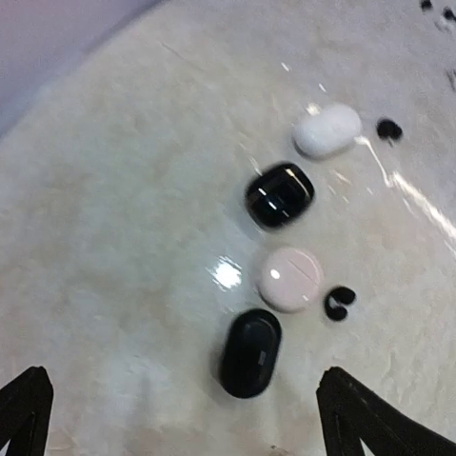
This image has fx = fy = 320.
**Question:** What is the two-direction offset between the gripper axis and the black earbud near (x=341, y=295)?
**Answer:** right 12.1 centimeters; down 5.8 centimeters

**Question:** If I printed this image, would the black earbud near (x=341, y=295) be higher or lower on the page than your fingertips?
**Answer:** higher

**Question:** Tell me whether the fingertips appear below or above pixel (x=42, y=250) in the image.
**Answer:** below

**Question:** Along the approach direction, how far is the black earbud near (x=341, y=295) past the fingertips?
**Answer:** 12.1 centimeters

